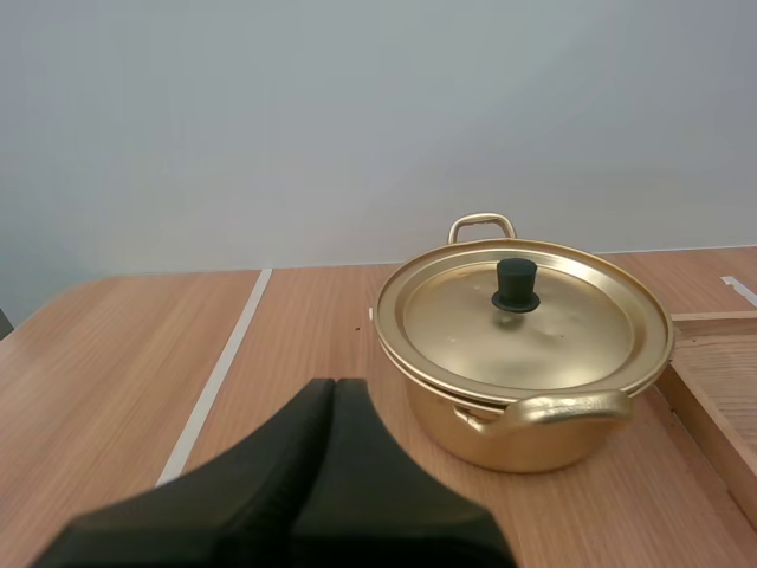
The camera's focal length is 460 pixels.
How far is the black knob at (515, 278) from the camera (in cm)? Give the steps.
True span ≈ 3.3 cm
Edges: (515, 258), (515, 314)
Apparent span = 314 - 258 = 56 px
Distance = focal length × true span / apparent span = 460 × 3.3 / 56 = 27.1 cm
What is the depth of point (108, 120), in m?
0.418
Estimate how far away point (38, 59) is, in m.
0.393
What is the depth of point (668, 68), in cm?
38.7
